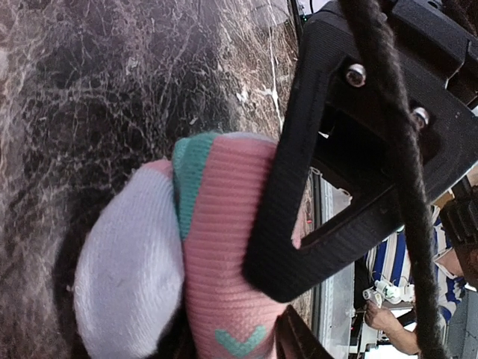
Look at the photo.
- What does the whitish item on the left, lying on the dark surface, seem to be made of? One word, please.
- Fabric
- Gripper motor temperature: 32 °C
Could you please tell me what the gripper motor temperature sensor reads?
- The gripper motor temperature sensor reads 32 °C.
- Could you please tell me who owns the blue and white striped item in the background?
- I'm sorry, but I can't tell from the photo who owns the striped item.
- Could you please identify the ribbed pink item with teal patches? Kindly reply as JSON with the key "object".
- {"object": "sock"}
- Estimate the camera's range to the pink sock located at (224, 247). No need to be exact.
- 6 centimetres
